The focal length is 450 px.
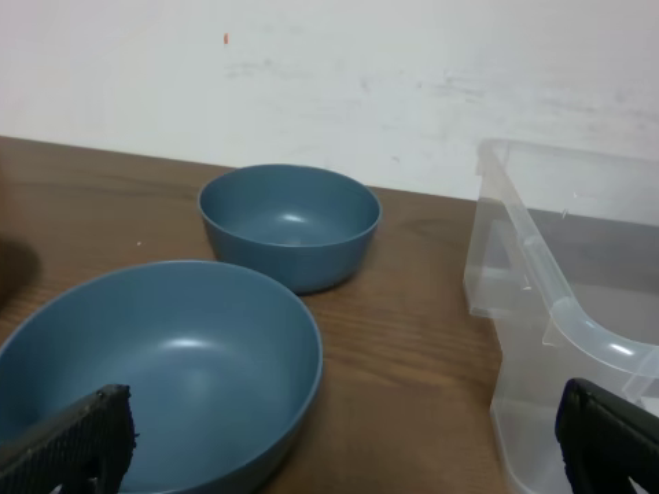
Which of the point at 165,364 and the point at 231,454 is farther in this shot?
the point at 165,364

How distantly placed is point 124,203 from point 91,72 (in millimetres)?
204

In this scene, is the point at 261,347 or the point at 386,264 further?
the point at 386,264

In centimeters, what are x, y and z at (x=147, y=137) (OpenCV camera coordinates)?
(-24.7, -14.9, 61.0)

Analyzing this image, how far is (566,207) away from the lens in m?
0.40

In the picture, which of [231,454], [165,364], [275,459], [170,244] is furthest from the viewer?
[170,244]

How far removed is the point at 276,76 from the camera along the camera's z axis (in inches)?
21.55

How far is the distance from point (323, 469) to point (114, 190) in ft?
1.36

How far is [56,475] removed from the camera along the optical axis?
76 mm

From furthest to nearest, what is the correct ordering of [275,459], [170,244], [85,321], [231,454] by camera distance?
1. [170,244]
2. [85,321]
3. [231,454]
4. [275,459]

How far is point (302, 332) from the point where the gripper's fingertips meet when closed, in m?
0.18

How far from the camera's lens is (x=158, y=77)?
1.855 ft

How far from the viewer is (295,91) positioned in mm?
555

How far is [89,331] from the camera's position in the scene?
27.8 cm

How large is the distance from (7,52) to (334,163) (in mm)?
440

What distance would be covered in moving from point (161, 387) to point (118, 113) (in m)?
0.44

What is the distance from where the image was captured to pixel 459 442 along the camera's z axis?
281 millimetres

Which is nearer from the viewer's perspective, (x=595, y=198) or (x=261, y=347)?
(x=261, y=347)

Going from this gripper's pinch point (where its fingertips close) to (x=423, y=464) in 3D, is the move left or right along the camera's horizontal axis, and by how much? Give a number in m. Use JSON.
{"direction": "right", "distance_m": 0.056}

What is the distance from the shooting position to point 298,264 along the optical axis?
0.36 metres

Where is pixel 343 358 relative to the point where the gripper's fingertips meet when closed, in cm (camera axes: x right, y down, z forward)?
(1.0, 5.0, 23.8)

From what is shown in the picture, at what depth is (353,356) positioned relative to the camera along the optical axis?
33.7cm

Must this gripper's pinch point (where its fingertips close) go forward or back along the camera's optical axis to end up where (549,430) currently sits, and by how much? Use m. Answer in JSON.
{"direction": "forward", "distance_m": 0.124}

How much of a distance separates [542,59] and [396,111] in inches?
6.91

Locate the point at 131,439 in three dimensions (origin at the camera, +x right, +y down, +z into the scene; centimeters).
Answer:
(-4.6, 4.5, 10.3)

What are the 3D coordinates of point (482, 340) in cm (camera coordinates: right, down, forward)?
(12.6, 7.7, 36.4)

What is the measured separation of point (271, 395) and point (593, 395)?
230mm
